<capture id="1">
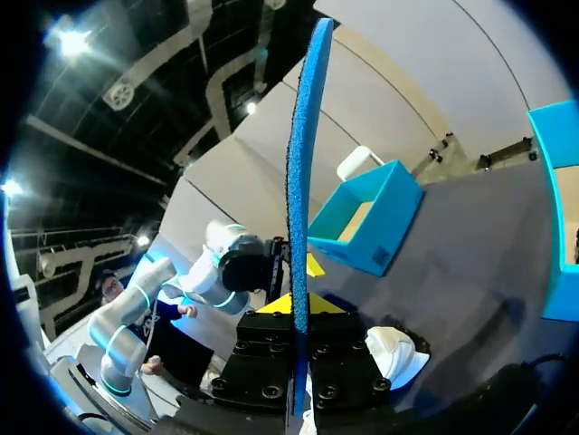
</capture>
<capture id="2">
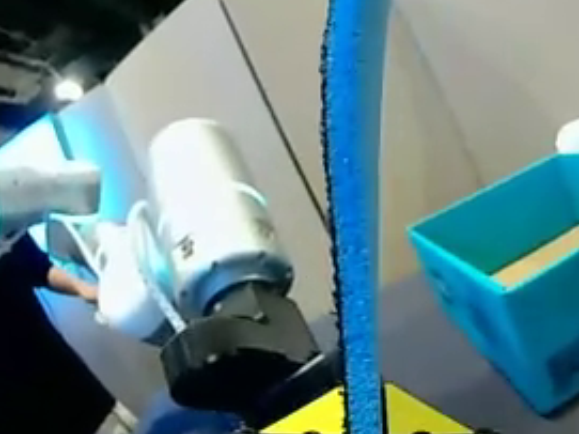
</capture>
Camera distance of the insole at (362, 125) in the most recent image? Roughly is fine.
7 centimeters.

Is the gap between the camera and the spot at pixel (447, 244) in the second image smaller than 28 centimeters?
No.

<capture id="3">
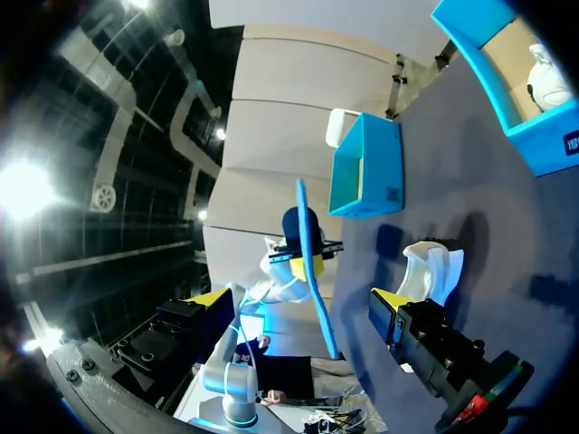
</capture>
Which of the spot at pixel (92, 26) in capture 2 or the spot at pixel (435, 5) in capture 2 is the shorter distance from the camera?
The spot at pixel (435, 5) in capture 2.

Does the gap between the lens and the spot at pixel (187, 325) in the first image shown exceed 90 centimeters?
Yes.

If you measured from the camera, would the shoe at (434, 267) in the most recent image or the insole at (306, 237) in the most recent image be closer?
The insole.

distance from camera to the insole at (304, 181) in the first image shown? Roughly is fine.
7 centimeters.

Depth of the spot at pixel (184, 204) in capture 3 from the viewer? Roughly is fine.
490 centimeters.

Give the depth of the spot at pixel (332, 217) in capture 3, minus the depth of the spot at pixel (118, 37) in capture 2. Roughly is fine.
-374 centimeters.

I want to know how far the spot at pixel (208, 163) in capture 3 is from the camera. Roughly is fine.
519 centimeters.

